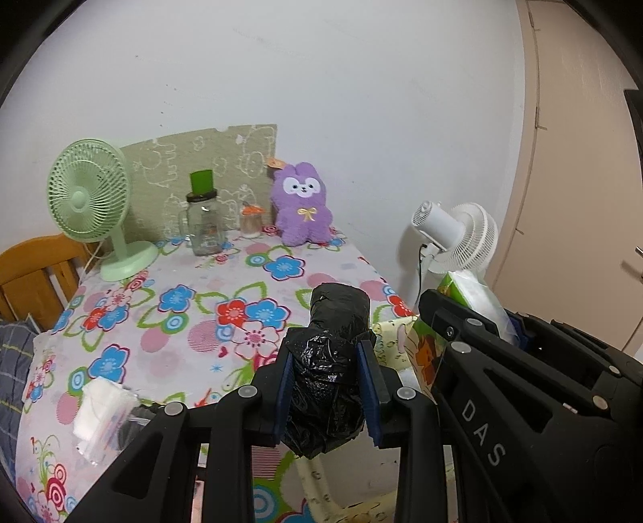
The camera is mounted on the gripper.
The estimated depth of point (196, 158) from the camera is 515 mm.
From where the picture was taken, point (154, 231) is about 570 mm away.
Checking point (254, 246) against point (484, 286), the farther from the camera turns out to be point (254, 246).
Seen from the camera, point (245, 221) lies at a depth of 576 mm.
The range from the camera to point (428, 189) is 786 mm.
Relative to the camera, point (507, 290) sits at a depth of 979 mm.
